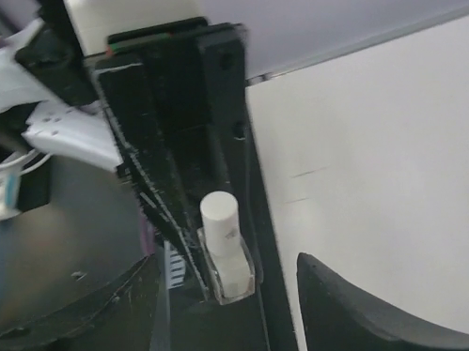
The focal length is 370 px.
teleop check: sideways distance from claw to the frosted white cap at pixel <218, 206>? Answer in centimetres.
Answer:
left 0.4 centimeters
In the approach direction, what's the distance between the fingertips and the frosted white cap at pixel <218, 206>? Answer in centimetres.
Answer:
2.3 centimeters
